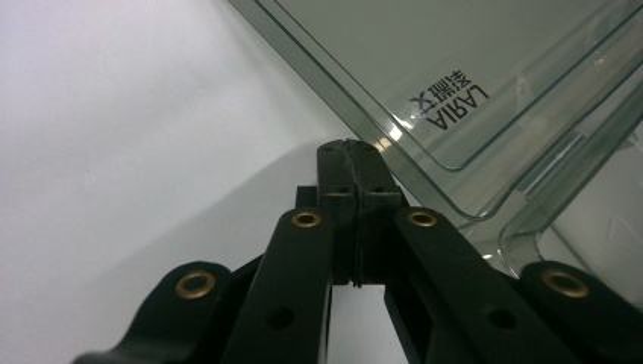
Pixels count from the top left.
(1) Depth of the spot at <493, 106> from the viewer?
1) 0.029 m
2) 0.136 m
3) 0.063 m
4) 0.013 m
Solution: 2
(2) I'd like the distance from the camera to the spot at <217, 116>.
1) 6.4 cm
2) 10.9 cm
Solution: 2
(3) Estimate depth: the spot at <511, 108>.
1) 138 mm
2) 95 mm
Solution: 1
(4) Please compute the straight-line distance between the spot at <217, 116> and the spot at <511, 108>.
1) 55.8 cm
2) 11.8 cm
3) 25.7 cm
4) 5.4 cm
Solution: 2
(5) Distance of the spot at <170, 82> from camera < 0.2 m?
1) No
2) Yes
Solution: 2
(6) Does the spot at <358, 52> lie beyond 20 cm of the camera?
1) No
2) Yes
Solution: 1
